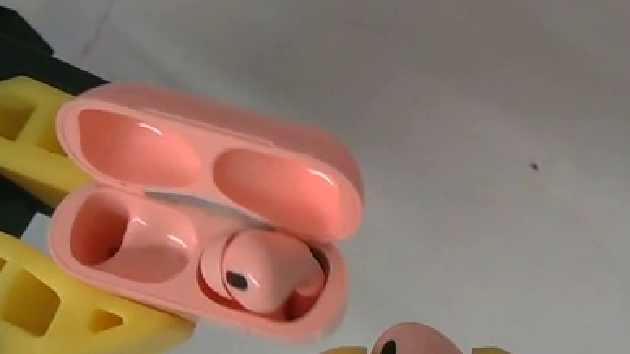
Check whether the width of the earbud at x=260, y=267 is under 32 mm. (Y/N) Y
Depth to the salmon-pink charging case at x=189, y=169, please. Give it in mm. Its depth is about 120 mm.
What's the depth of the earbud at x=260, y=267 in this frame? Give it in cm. I'd estimate 11.2 cm.
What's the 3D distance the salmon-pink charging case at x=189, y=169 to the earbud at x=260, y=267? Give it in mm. 25 mm
